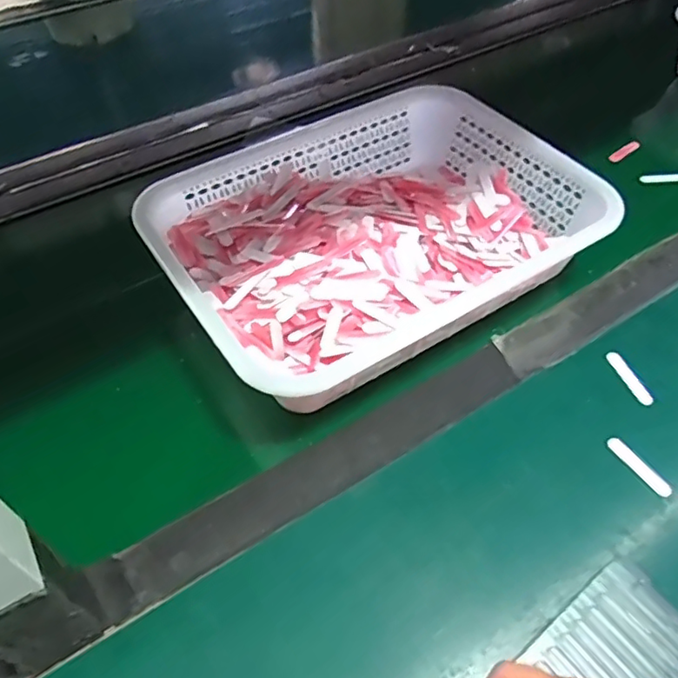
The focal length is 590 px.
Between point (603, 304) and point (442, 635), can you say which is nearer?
point (442, 635)

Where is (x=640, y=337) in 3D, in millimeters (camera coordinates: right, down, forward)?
(253, -1, 492)

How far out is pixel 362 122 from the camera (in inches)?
23.35

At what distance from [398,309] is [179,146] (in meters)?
0.391

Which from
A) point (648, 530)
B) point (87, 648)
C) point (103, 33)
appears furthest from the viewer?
point (103, 33)

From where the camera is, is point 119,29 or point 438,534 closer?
point 438,534

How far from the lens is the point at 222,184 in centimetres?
54.3

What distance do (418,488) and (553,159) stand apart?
332mm

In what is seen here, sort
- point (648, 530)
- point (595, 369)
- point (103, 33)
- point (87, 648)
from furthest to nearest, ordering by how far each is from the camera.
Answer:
point (103, 33)
point (595, 369)
point (648, 530)
point (87, 648)

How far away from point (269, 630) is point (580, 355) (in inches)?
12.65

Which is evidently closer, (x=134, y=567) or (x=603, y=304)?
(x=134, y=567)

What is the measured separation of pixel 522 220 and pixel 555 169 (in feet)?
0.179

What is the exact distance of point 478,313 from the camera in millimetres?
489

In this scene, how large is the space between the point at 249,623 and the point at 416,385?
8.42 inches

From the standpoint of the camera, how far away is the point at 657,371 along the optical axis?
1.562 ft

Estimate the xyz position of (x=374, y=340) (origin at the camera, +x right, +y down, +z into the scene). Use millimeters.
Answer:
(26, 1, 432)

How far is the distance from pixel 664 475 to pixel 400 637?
0.224 m

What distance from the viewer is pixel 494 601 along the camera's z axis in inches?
14.53

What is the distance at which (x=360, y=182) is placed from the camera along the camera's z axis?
0.599 m

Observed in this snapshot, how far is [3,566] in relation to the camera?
10.12 inches

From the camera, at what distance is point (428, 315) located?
0.455 metres

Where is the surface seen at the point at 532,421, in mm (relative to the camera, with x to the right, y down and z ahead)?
(147, 63, 446)

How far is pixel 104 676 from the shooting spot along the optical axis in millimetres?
341
